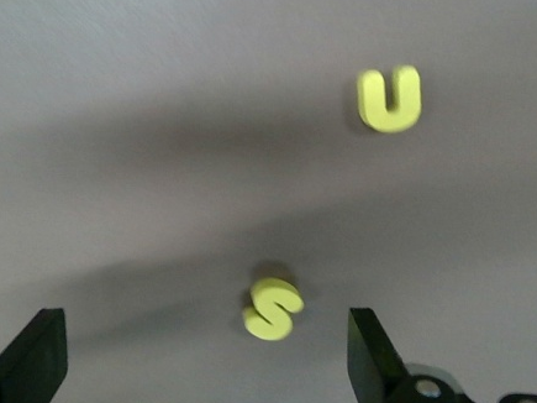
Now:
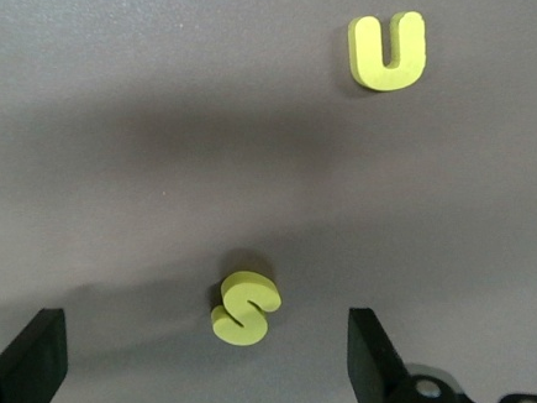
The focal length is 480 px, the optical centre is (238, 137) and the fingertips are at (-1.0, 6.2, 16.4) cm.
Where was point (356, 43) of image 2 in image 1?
[364, 93]
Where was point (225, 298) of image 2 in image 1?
[255, 300]
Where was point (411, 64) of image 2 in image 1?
[409, 111]
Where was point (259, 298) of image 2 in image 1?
[285, 301]
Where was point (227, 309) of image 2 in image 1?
[258, 310]
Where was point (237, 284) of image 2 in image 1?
[266, 289]
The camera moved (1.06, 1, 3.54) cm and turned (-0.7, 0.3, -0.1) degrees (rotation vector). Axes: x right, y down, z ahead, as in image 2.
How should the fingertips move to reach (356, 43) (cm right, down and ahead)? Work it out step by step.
Match in image 1: (364, 93)
Lens distortion: small
Without the rotation = (364, 93) rotated by (0.7, -0.3, 0.1) degrees = (362, 87)
Disparity in y = 87 - 43 = 44 px
Pixels from centre = 87 - 137 = -50 px
Depth = (focal length * move down - pixels from centre * move ahead) / disparity = (480 * 1 - (-50) * 3.54) / 44 = (480 - (-177)) / 44 = 657 / 44 = 14.9 cm
Right of the camera = (x - centre x) * depth / focal length = (356 - 238) * 14.9 / 480 = 3.7 cm
Down from the camera = (y - centre y) * depth / focal length = (43 - 137) * 14.9 / 480 = -2.9 cm
From the fingertips = (right, down, depth) - fingertips = (3.7, -2.9, 14.9) - (-1.0, 6.2, 16.4) = (4.7, -9.1, -1.5) cm
Is that point where the fingertips would close? no
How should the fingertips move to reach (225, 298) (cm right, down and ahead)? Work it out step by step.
Match in image 1: (255, 300)
Lens distortion: small
Without the rotation = (255, 300) rotated by (0.7, -0.3, 0.1) degrees = (252, 293)
Disparity in x = 252 - 225 = 27 px
Pixels from centre = 252 - 238 = 14 px
Depth = (focal length * move right - pixels from centre * move ahead) / disparity = (480 * 1.06 - 14 * 3.54) / 27 = (508.8 - 49.56) / 27 = 459.24 / 27 = 17.0 cm
Right of the camera = (x - centre x) * depth / focal length = (225 - 238) * 17.0 / 480 = -0.5 cm
Down from the camera = (y - centre y) * depth / focal length = (298 - 137) * 17.0 / 480 = 5.7 cm
From the fingertips = (right, down, depth) - fingertips = (-0.5, 5.7, 17.0) - (-1.0, 6.2, 16.4) = (0.5, -0.5, 0.6) cm
Is that point where the fingertips would close? maybe
